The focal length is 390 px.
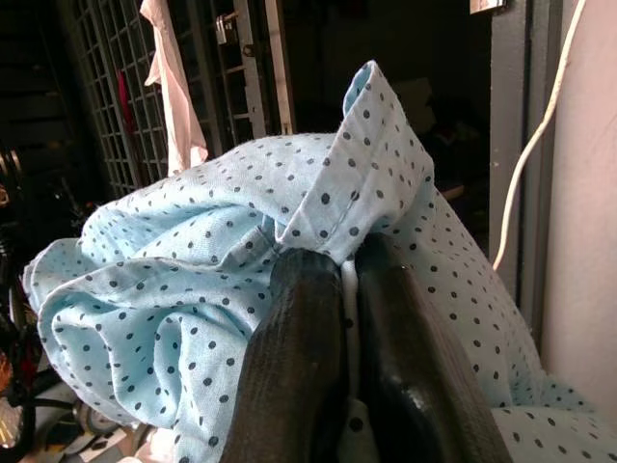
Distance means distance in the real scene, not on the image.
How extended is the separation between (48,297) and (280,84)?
1.175 m

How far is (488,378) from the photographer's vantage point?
0.093m

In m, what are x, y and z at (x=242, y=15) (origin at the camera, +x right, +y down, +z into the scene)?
(-0.188, -0.594, 1.103)

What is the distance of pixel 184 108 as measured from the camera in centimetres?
114.0

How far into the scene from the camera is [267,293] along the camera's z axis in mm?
96

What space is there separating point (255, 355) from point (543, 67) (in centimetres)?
67.1

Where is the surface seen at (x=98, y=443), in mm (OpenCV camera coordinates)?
(-669, 688, 1244)

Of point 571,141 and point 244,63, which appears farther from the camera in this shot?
point 244,63

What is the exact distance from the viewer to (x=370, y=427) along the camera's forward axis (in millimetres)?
62

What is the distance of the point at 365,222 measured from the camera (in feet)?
0.257

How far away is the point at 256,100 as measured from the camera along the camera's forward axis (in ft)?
3.700

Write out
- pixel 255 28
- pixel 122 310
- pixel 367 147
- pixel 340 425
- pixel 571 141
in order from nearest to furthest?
pixel 340 425
pixel 367 147
pixel 122 310
pixel 571 141
pixel 255 28

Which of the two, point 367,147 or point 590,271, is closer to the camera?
point 367,147

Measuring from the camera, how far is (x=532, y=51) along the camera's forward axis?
1.901 ft

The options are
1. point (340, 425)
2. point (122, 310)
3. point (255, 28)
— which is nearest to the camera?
point (340, 425)

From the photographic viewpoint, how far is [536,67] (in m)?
0.581

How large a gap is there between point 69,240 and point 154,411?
82mm

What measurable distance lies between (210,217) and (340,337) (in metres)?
0.051

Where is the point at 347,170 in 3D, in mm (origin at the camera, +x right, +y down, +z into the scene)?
(8, -11, 80)

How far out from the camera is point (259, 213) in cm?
9.2

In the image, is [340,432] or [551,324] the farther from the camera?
[551,324]

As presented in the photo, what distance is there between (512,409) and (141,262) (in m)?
0.097
